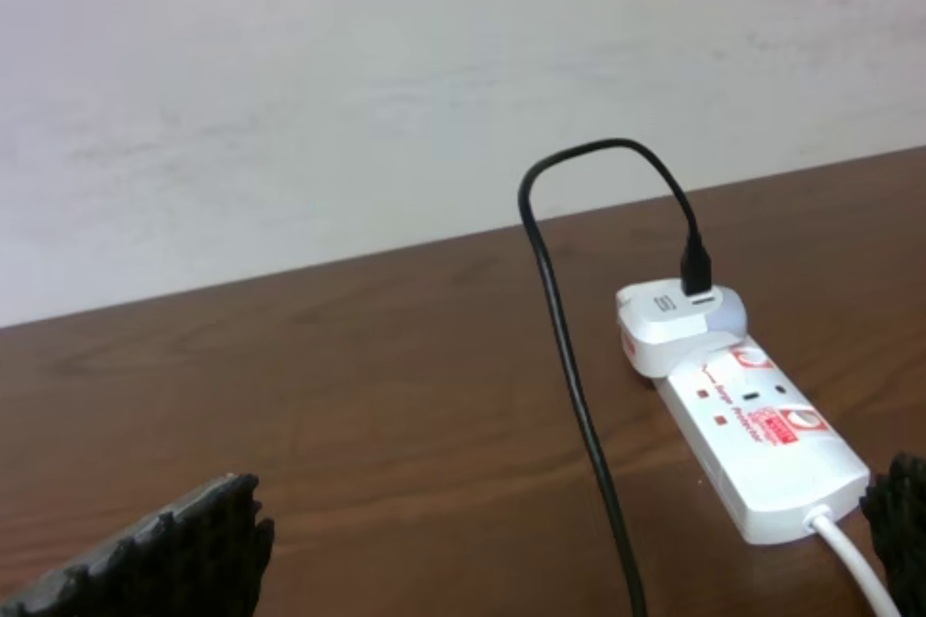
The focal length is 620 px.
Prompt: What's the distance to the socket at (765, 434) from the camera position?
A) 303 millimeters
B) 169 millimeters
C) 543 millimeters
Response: A)

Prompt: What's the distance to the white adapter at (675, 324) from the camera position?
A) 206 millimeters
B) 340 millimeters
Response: B)

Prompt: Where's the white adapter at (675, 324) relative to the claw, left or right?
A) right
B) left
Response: A)

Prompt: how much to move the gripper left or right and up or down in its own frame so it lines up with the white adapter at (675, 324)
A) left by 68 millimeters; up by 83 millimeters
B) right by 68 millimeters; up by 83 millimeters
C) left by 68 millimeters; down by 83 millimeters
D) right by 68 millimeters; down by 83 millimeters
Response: D)

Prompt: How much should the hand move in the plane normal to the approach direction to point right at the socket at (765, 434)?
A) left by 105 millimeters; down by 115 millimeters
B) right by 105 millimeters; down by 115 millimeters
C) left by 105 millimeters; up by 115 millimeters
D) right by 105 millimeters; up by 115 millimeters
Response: B)

